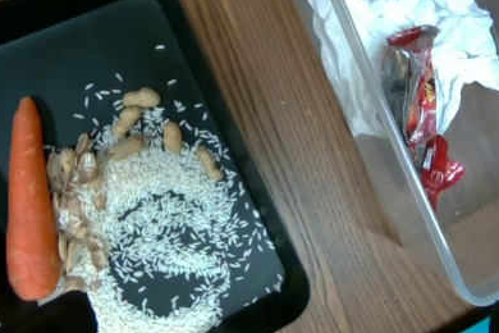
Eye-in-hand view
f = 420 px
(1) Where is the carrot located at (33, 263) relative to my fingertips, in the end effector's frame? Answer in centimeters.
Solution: left by 16.9 centimetres, down by 10.1 centimetres, forward by 14.2 centimetres
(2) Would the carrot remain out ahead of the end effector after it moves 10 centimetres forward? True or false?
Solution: true
